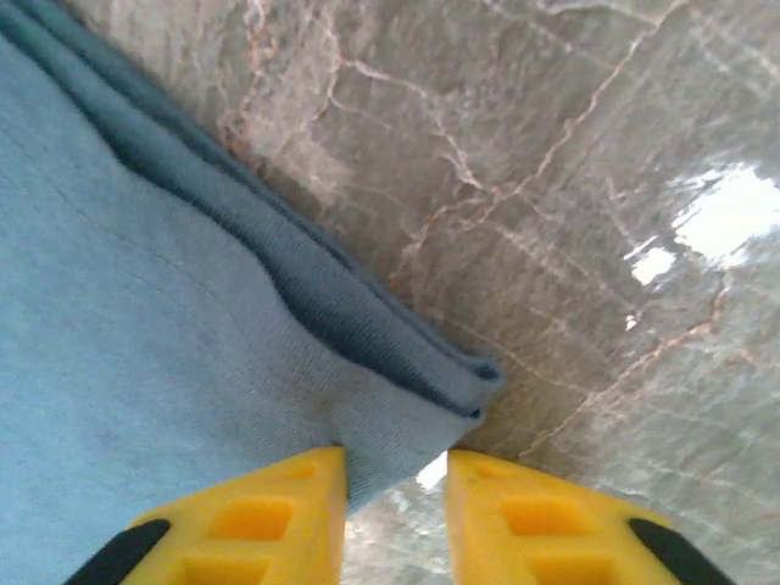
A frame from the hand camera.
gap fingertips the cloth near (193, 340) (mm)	45
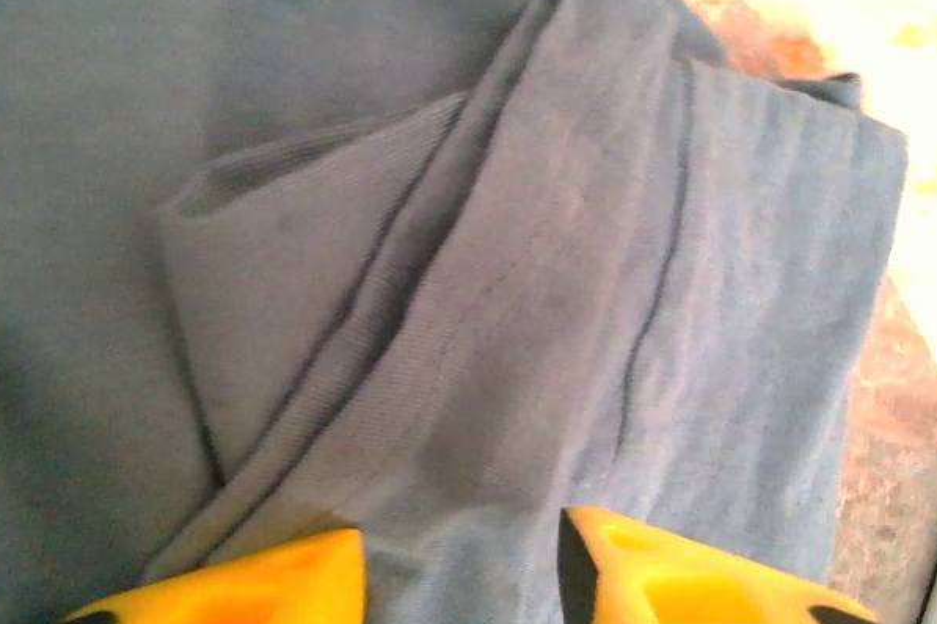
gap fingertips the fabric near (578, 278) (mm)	46
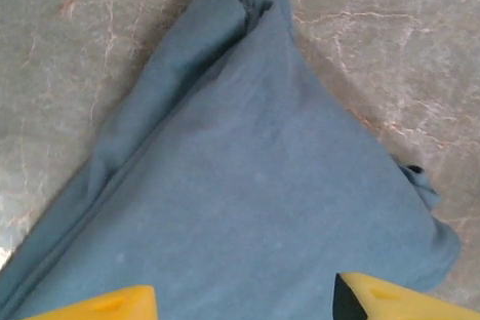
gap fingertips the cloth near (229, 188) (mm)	88
